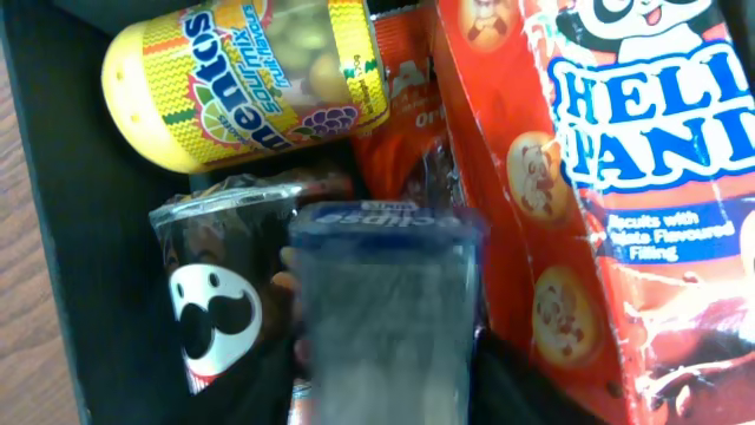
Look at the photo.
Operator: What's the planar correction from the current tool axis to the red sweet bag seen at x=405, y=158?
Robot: right by 0.9 cm, then up by 3.1 cm
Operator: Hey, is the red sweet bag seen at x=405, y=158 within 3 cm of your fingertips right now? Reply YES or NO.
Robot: NO
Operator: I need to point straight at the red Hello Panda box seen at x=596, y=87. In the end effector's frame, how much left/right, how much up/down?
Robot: right by 4.3 cm, then up by 6.1 cm
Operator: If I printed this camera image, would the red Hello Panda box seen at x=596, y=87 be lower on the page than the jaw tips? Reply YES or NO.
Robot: NO
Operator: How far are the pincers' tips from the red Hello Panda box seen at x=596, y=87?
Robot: 7.5 cm
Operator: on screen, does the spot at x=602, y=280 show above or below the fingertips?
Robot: above
